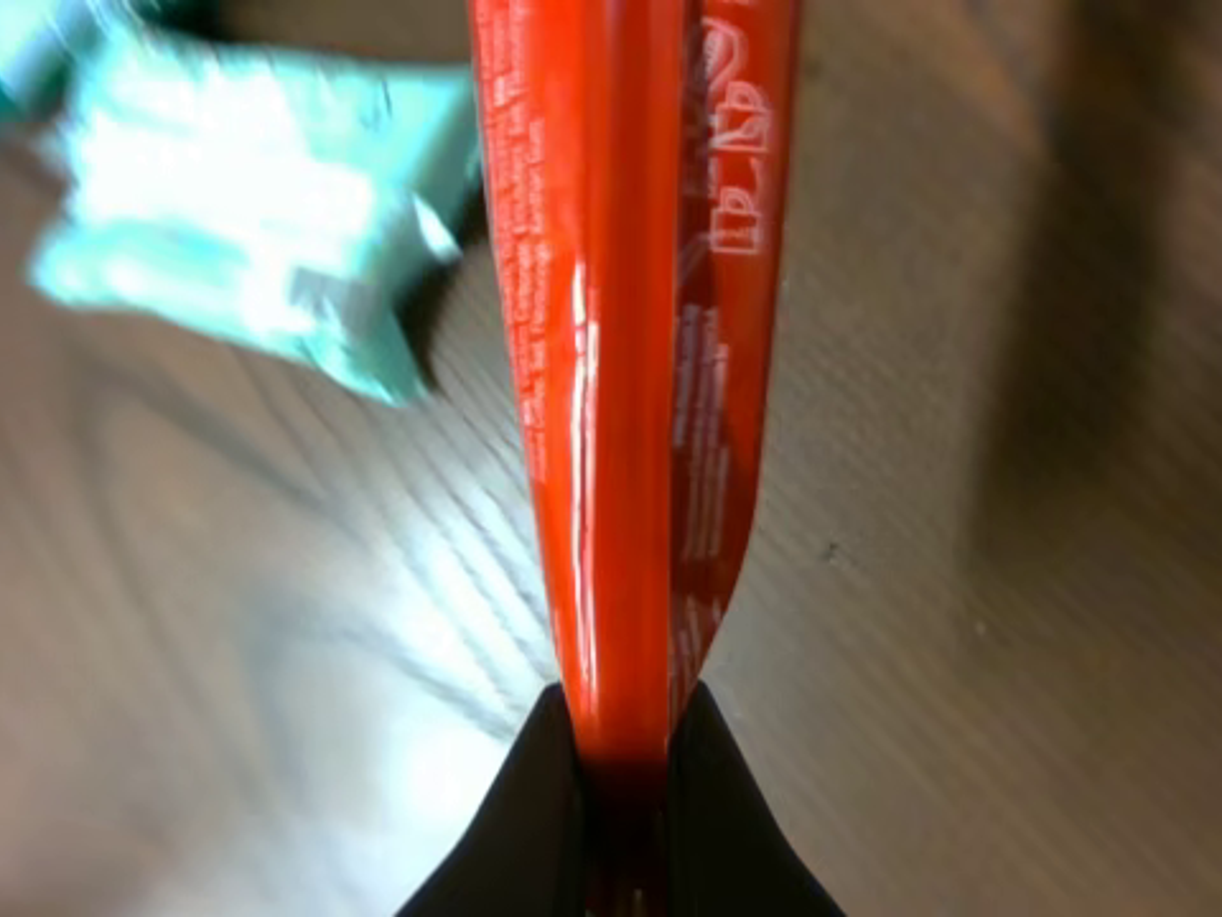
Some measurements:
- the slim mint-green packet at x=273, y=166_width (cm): 7
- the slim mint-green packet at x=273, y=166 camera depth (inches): 8
